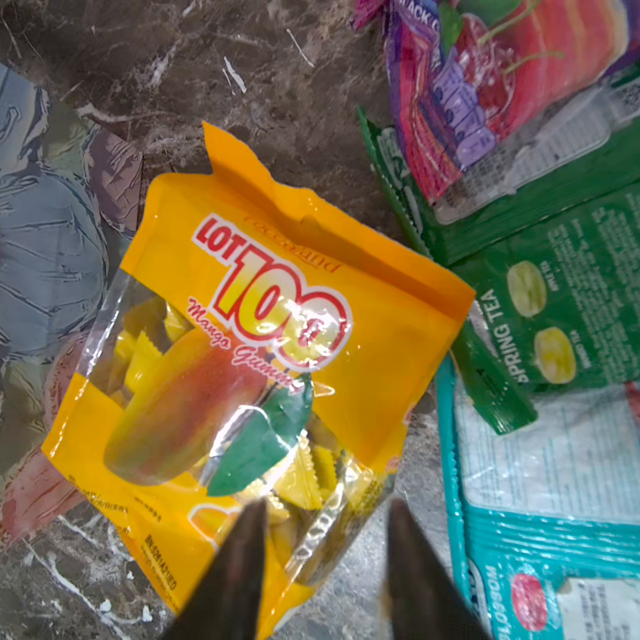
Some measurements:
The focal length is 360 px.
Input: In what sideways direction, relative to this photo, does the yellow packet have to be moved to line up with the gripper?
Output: Right
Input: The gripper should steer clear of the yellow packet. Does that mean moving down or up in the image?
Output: Down
